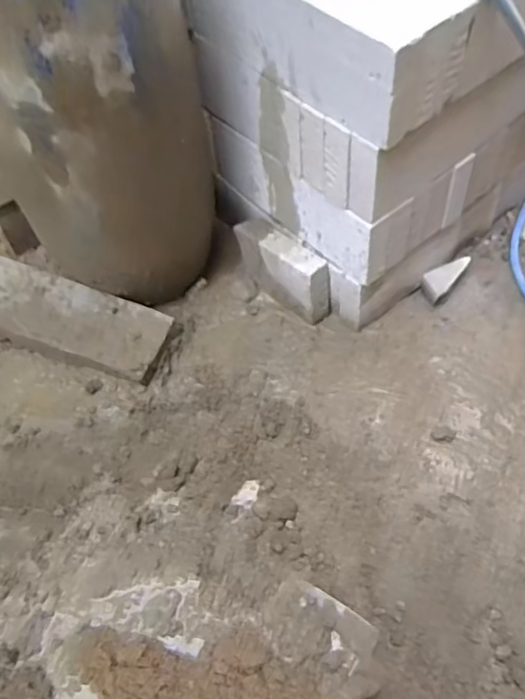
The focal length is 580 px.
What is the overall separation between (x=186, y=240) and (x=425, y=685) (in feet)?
4.147

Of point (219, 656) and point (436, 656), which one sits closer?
point (219, 656)

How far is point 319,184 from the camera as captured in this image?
1.433 m

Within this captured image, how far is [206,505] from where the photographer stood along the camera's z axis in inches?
56.69

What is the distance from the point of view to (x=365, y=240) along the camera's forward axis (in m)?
1.401

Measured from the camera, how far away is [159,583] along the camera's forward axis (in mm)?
1115

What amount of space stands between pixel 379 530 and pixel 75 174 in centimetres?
107.2

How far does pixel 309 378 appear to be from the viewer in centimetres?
163.8

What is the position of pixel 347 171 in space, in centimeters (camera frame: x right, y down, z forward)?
(19.4, -39.5, 133.4)

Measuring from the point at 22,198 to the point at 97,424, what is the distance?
0.618 m

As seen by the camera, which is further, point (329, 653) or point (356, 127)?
point (356, 127)

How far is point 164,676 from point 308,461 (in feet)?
2.153

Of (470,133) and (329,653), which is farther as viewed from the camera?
(470,133)

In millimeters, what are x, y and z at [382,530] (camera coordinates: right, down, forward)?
(297, 451, 1384)

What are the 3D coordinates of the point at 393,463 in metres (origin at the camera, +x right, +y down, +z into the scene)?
(0.346, 0.303, 1.485)

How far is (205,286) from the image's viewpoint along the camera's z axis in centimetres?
185.2

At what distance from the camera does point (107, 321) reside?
5.452 feet

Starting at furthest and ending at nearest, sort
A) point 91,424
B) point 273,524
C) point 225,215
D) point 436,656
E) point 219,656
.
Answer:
point 225,215 → point 91,424 → point 273,524 → point 436,656 → point 219,656

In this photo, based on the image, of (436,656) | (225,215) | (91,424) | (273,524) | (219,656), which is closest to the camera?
(219,656)

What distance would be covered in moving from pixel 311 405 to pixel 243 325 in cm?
35.5

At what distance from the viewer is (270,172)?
5.339 ft

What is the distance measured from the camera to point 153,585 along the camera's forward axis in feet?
3.645

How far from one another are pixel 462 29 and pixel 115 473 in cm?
127.5
